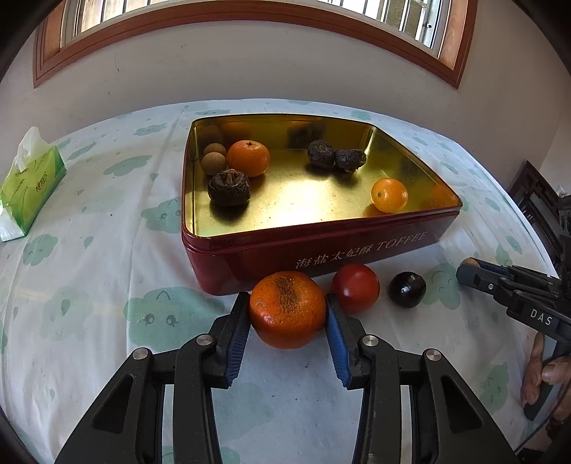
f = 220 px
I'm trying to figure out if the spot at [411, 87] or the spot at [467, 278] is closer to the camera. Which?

spot at [467, 278]

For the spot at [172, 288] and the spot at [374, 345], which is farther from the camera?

spot at [172, 288]

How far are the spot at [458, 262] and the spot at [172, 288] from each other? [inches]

10

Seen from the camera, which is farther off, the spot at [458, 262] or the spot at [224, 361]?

spot at [458, 262]

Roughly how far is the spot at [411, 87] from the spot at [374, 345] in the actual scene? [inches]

34

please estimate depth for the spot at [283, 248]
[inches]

4

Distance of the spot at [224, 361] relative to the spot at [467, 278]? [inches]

8

